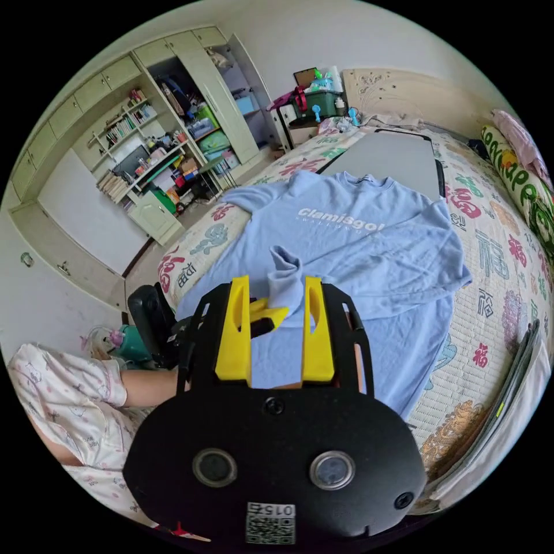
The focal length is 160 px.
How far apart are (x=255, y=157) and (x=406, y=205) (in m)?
4.260

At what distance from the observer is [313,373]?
62mm

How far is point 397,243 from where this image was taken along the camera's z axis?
513 mm

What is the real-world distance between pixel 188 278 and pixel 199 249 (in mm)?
215

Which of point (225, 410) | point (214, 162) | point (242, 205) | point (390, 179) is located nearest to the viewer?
point (225, 410)

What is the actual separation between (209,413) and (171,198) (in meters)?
4.370

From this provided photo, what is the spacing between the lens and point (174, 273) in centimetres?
93.6

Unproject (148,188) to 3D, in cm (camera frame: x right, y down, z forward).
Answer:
(-277.5, -210.3, 251.6)

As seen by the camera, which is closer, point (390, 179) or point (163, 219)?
point (390, 179)

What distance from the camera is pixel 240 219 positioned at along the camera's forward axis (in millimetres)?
999

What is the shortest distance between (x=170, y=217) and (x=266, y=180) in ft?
9.639

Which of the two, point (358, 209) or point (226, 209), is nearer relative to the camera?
point (358, 209)

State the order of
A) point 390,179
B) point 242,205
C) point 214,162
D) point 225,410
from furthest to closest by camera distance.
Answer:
point 214,162
point 242,205
point 390,179
point 225,410

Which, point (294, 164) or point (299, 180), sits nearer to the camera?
point (299, 180)

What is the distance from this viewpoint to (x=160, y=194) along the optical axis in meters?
2.761

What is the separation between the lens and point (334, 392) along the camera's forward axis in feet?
0.161

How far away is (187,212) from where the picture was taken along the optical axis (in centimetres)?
351.7

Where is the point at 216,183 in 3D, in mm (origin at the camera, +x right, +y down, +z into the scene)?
(-1402, -2398, 3228)

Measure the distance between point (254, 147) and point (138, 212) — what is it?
3.175 meters

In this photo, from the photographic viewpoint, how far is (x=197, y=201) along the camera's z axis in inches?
136.90

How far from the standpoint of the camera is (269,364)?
48.3 centimetres

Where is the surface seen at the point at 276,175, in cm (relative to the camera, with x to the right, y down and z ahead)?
(0.1, -94.9, 122.3)

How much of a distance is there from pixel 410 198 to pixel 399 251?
40.4 cm
